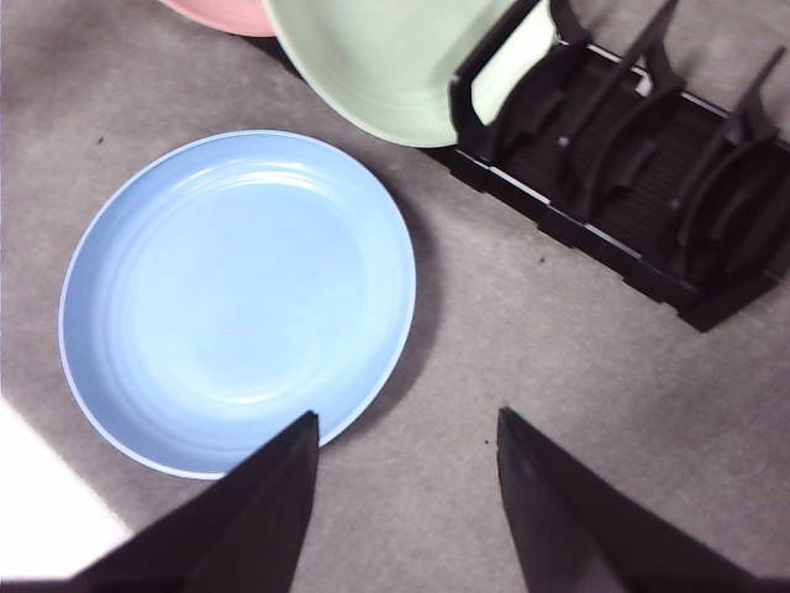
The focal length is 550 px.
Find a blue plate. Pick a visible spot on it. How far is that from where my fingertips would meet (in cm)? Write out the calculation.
Where the fingertips would meet: pixel (409, 428), depth: about 12.3 cm
Blue plate: pixel (233, 298), depth: about 32.5 cm
Forward = object depth - fingertip depth = 32.5 - 12.3 = 20.2 cm
Right of the fingertips: about -10.1 cm
Down from the fingertips: about -2.8 cm
Total distance = sqrt(forward^2 + right^2 + down^2) = sqrt(20.2^2 + (-10.1)^2 + (-2.8)^2) = 22.8 cm
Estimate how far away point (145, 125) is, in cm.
37.7
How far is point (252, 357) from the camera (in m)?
0.312
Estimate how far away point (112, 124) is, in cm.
38.0
